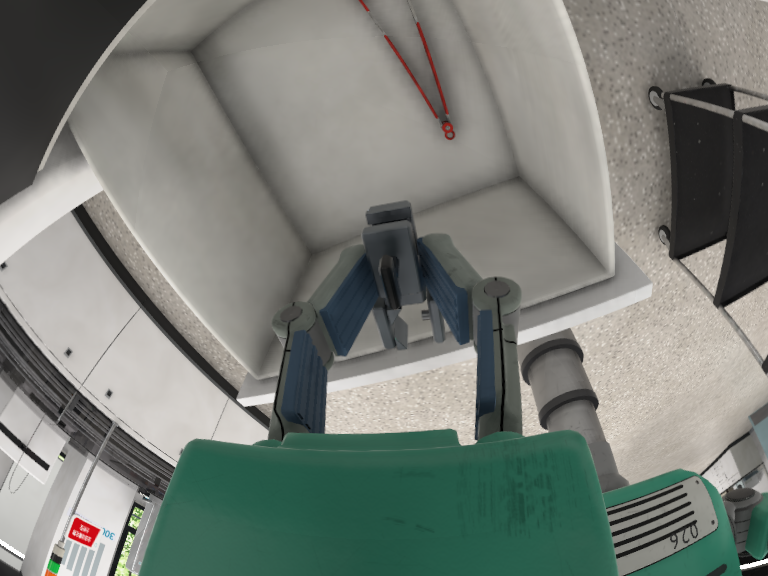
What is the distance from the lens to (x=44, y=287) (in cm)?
92.3

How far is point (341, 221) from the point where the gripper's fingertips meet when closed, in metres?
0.439

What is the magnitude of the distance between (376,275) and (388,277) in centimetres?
2.2

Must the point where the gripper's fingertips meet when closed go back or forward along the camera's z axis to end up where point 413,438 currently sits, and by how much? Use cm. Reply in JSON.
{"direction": "back", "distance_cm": 7.8}

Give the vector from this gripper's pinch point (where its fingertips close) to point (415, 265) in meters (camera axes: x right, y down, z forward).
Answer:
(0.005, -0.003, -0.011)

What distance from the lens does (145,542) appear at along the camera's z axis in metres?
1.324

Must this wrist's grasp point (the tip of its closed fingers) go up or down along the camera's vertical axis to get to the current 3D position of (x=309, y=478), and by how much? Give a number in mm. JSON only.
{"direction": "down", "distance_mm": 33}

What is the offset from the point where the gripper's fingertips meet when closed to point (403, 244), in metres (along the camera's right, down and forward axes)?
(0.001, -0.010, -0.016)

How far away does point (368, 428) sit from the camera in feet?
7.284

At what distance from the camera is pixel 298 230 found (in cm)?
55.9

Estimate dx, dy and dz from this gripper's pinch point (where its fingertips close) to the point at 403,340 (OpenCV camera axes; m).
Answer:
(0.004, 0.030, 0.027)

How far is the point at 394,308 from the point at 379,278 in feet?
0.063

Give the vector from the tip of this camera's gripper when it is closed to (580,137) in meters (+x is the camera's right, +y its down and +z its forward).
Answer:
(0.148, -0.113, 0.072)

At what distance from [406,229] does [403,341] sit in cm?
6.5

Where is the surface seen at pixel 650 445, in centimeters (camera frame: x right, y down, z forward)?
(320.0, 189.1, 256.6)

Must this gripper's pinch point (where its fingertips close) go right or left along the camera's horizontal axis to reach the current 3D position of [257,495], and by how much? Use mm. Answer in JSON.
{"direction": "left", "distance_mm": 25}

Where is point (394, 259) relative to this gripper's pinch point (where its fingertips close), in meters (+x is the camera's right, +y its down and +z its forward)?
(-0.002, -0.005, -0.015)

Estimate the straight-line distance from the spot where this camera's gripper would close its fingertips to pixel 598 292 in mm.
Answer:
216

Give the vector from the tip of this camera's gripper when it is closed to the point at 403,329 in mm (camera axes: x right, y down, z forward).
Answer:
(4, 26, 33)

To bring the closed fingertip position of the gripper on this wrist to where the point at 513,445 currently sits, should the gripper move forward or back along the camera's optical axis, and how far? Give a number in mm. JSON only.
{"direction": "back", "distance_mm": 88}
